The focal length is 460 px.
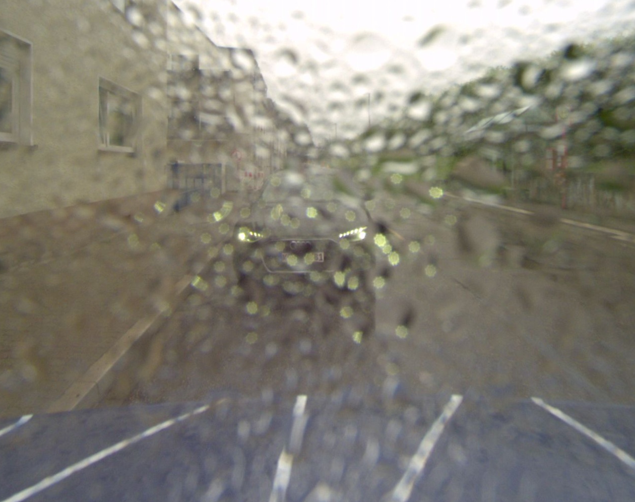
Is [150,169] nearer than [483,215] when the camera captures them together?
Yes

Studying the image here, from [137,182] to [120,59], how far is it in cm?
273

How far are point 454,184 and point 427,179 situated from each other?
8.06 feet

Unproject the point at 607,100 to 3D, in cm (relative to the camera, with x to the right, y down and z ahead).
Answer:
(923, -483, 1433)

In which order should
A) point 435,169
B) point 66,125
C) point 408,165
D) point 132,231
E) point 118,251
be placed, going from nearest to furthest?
1. point 66,125
2. point 118,251
3. point 132,231
4. point 435,169
5. point 408,165

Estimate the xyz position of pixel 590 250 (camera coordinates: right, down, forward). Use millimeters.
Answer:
(5119, -65, 8944)

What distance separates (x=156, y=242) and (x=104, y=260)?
177cm

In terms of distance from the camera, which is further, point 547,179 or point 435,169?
point 435,169

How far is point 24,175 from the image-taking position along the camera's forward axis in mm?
5883

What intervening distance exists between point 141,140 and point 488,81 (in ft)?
57.2

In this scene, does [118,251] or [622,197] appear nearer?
[118,251]

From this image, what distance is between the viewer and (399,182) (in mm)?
28265

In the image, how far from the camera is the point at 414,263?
7687mm

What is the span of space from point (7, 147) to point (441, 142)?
94.2 feet

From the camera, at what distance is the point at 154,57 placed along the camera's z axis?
10.8m

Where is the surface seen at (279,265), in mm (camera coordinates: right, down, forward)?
(-433, 137, 5256)

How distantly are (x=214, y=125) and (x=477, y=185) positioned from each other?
15.0 meters

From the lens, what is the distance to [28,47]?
222 inches

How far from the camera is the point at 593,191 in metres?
12.2

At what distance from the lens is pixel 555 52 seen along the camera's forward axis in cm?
1619

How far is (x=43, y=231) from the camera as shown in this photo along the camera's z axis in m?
6.47

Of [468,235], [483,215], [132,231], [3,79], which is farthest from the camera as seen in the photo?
[483,215]

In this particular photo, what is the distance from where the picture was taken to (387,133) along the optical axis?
157 ft
